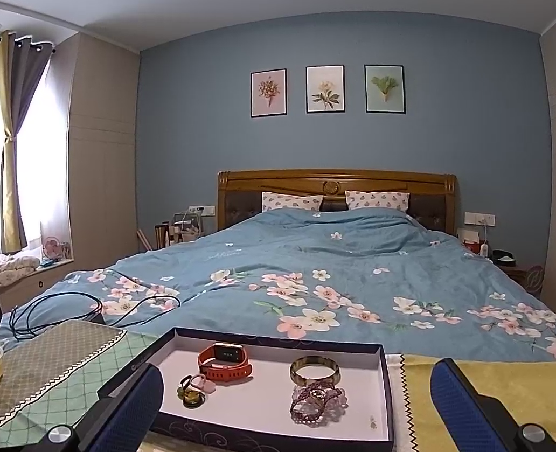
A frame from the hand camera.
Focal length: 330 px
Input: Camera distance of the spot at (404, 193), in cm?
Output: 214.9 centimeters
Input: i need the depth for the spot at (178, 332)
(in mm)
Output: 455 millimeters
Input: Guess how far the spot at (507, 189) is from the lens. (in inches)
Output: 81.6 inches
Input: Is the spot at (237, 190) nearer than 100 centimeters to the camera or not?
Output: no
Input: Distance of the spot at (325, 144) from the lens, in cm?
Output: 245.0 centimeters
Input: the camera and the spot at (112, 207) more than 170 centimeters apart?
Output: yes
